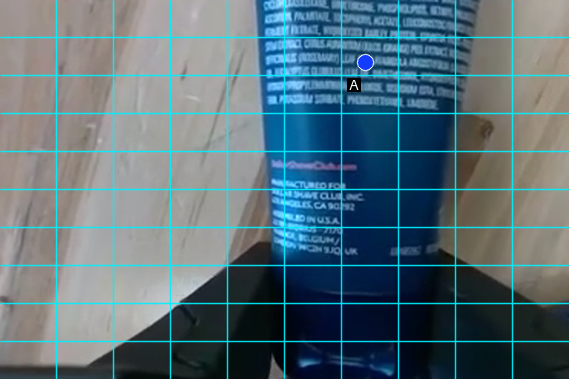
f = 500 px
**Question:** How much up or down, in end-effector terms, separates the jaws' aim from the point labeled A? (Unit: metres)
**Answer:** 0.047 m up.

